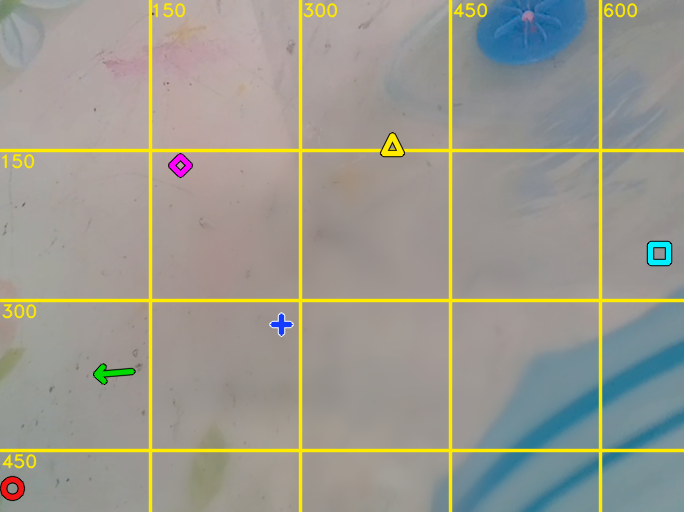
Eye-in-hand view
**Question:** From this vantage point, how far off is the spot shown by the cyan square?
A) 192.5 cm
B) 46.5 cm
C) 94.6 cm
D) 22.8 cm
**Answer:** D

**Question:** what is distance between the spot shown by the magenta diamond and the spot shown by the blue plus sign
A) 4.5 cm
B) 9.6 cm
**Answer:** B

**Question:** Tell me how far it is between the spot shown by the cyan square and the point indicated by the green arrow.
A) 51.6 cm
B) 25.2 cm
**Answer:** B

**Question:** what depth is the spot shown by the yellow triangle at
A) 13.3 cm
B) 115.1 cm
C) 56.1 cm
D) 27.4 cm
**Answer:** D

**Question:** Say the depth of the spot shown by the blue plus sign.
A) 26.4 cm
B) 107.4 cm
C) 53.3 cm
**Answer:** A

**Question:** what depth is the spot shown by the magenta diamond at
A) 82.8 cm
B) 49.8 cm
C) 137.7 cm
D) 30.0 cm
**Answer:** D

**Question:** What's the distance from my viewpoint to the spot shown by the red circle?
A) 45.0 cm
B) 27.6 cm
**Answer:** B

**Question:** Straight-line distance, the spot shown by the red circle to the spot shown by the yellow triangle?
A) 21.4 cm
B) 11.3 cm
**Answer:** A

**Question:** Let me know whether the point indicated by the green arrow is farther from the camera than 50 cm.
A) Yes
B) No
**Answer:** B

